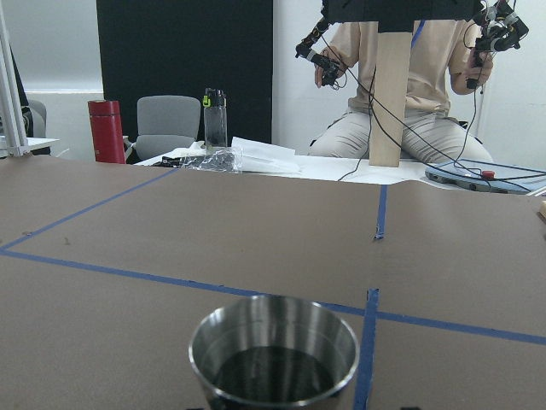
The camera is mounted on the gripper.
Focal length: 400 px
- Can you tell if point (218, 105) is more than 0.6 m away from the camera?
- yes
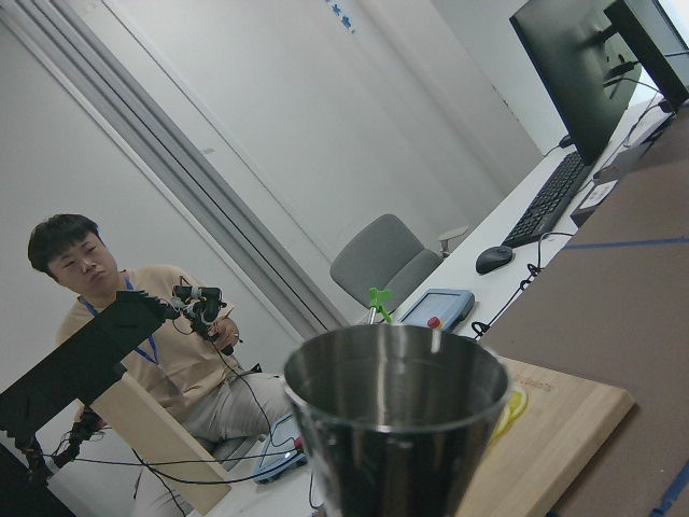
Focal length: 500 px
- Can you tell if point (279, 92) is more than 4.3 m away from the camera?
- no
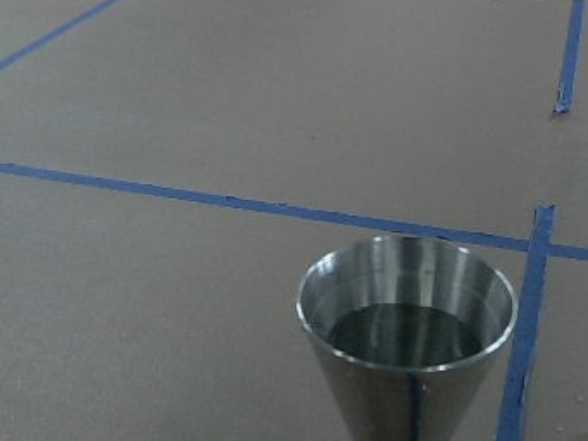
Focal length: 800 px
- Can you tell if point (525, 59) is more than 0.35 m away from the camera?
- yes
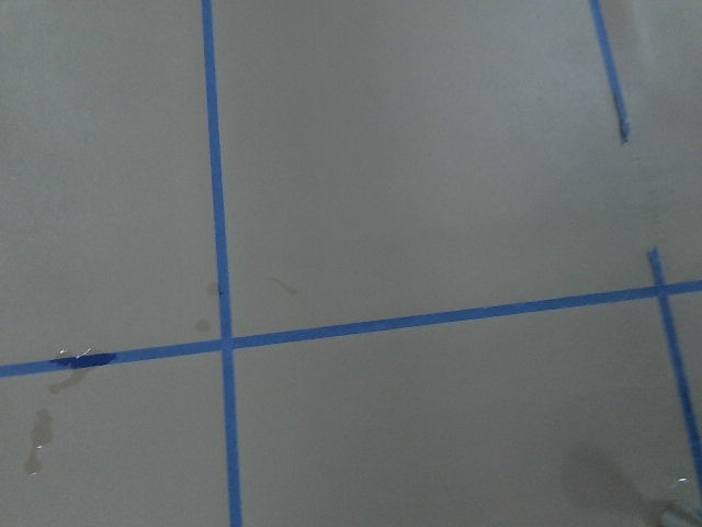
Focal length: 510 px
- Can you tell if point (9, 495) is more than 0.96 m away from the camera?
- no
